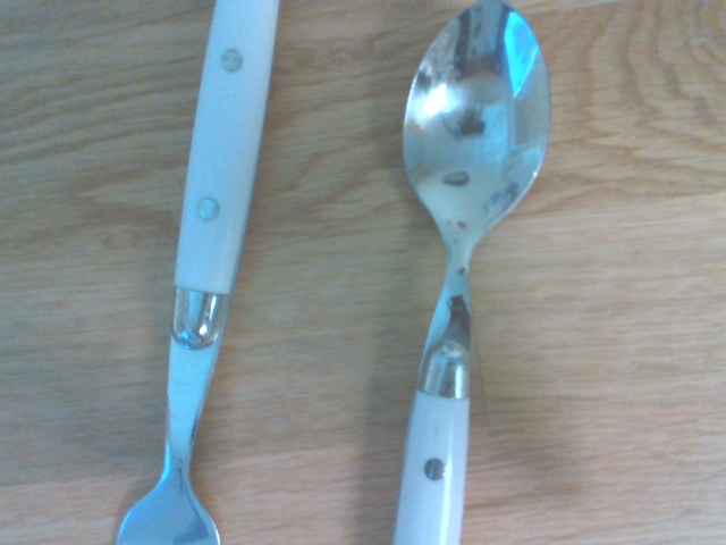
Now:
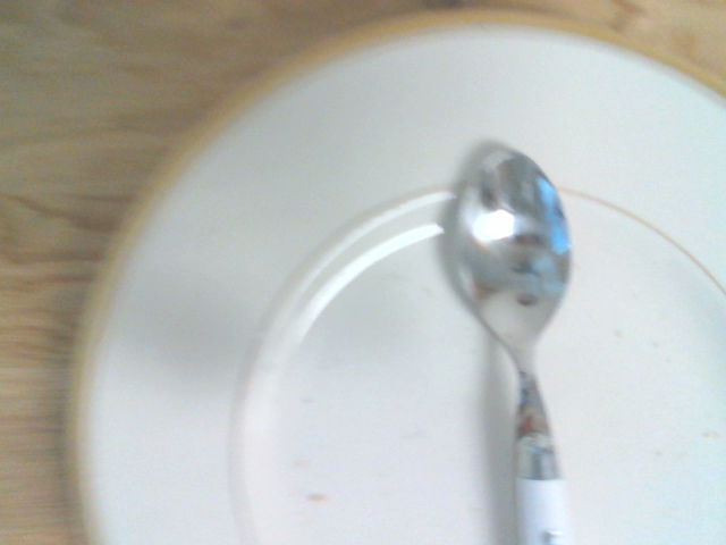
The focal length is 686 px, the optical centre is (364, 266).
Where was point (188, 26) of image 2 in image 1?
out of view
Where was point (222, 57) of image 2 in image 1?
out of view
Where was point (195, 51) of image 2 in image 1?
out of view
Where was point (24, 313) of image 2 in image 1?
out of view
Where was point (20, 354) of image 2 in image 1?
out of view
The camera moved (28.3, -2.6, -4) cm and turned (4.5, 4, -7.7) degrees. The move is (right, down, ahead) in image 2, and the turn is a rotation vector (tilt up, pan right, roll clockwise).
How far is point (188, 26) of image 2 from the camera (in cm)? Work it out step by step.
Same point in image 1: out of view, so can't triangulate
Depth ≈ 23.3 cm
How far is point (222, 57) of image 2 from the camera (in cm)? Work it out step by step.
Same point in image 1: out of view, so can't triangulate
Depth ≈ 23.4 cm
